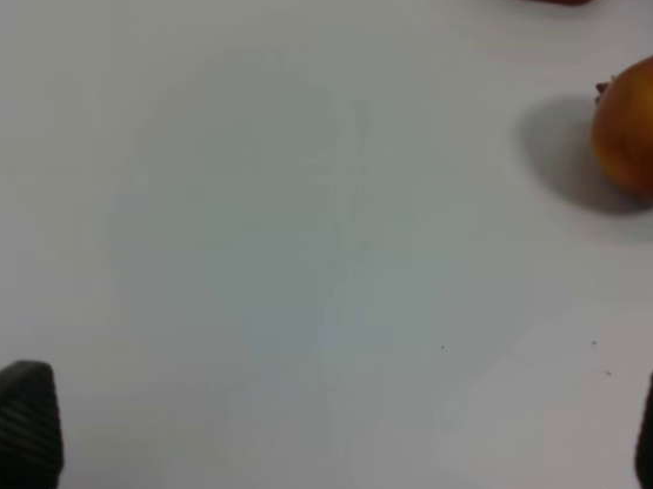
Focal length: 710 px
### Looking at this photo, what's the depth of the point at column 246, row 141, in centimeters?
It's roughly 43.0 centimeters from the lens.

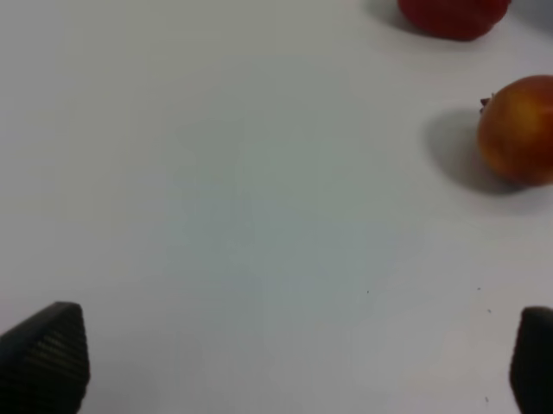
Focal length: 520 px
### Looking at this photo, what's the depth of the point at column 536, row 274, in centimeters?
It's roughly 36.6 centimeters from the lens.

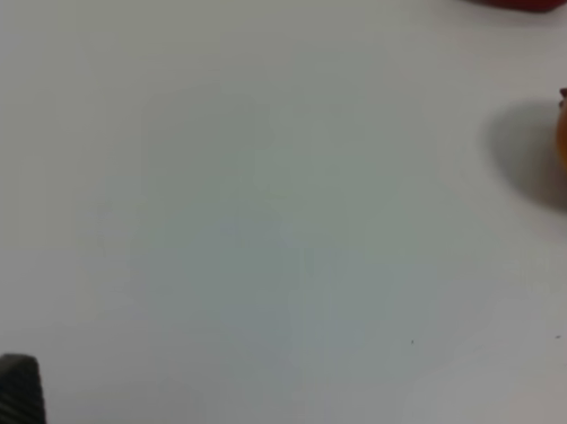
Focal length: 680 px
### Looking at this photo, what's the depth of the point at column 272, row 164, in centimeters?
It's roughly 42.4 centimeters from the lens.

